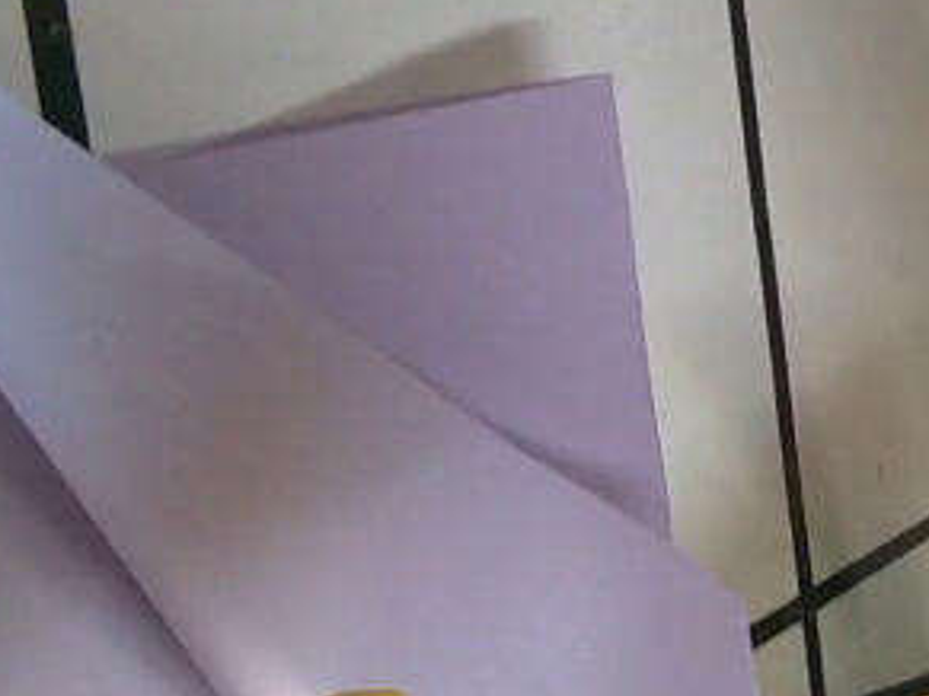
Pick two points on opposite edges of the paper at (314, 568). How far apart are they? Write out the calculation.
True size ≈ 3.6 cm
Endpoints: (203, 665), (480, 425)
Apparent size = √((480 - 203)² + (665 - 425)²) = 367 px
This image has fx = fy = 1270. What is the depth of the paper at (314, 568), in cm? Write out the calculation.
Depth = focal length · true size / apparent size = 1270 · 3.6 / 367 = 12.5 cm
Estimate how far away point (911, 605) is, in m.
0.214
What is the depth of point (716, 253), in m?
0.177
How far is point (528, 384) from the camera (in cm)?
14.9
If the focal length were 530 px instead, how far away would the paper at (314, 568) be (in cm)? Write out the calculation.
Depth = focal length · true size / apparent size = 530 · 3.6 / 367 = 5.2 cm
